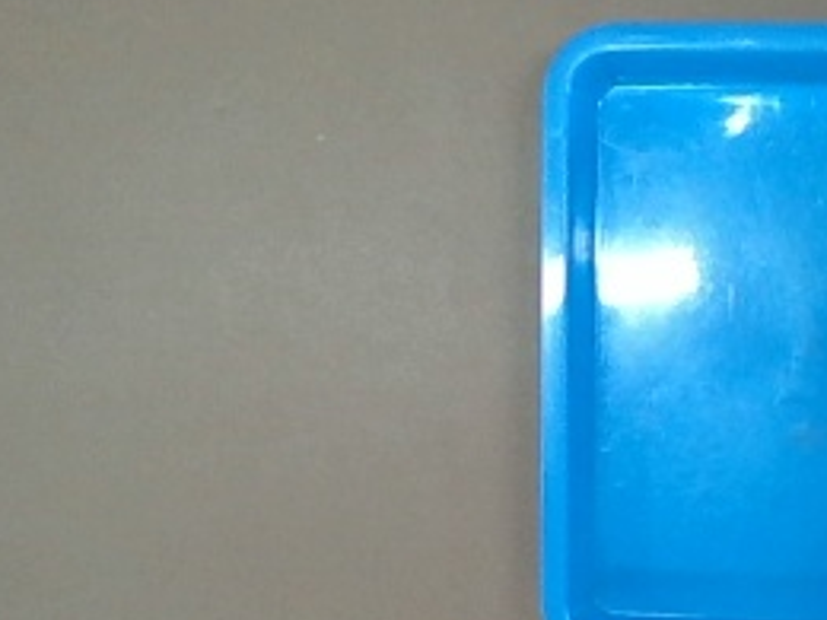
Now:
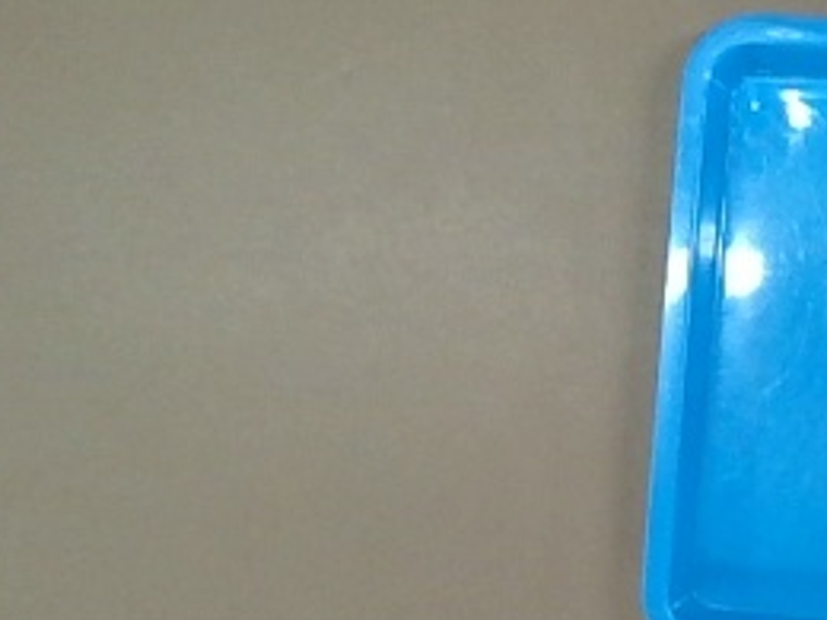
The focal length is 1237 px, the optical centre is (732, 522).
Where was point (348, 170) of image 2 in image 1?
[225, 204]
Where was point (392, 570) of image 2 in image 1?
[298, 597]
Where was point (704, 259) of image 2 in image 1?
[580, 269]
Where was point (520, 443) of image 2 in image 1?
[414, 463]
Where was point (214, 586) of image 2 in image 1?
out of view
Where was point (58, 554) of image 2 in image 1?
out of view
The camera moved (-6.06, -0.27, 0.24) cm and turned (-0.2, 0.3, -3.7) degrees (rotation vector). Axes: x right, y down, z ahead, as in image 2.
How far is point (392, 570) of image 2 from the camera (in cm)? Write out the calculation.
Match in image 1: (298, 597)
Lens distortion: small
With the camera's turn undone = (298, 597) rotated by (0.2, -0.3, 3.7) degrees = (287, 564)
Parallax in x = 287 - 392 = -105 px
Pixels from centre = 287 - 732 = -445 px
Depth = (focal length × move right - pixels from centre × move ahead) / parallax = (1237 × (-6.06) - (-445) × 0.24) / (-105) = (-7496.22 - (-106.8)) / (-105) = -7389.42 / (-105) = 70.4 cm
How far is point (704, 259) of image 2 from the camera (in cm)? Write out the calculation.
Match in image 1: (580, 269)
Lens distortion: small
With the camera's turn undone = (580, 269) rotated by (0.2, -0.3, 3.7) degrees = (590, 255)
Parallax in x = 590 - 704 = -114 px
Pixels from centre = 590 - 732 = -142 px
Depth = (focal length × move right - pixels from centre × move ahead) / parallax = (1237 × (-6.06) - (-142) × 0.24) / (-114) = (-7496.22 - (-34.08)) / (-114) = -7462.14 / (-114) = 65.5 cm
